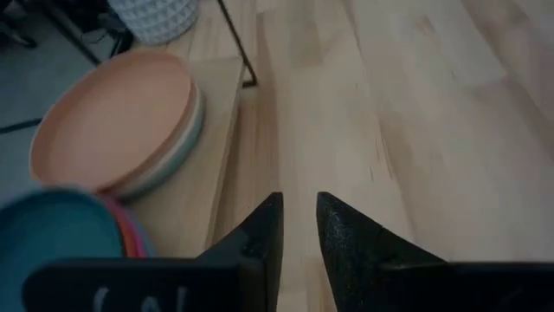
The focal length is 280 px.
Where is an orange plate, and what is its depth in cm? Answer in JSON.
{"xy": [108, 130], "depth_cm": 28.0}
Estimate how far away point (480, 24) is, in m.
0.324
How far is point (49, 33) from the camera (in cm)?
294.4
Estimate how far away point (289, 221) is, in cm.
25.5
